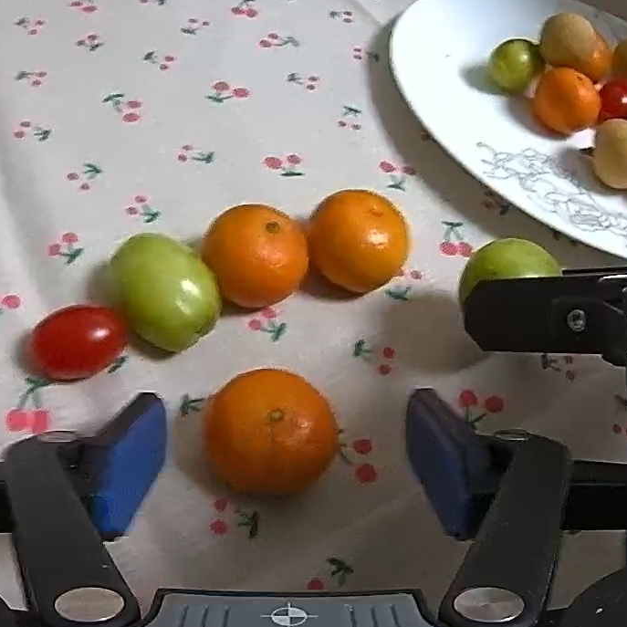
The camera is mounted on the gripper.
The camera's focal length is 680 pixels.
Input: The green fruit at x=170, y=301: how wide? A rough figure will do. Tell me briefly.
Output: 0.03 m, roughly.
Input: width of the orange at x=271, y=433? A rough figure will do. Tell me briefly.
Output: It measures about 0.03 m.
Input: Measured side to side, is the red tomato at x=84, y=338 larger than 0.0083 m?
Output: yes
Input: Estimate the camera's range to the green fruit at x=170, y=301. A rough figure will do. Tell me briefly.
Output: Its depth is about 0.18 m.
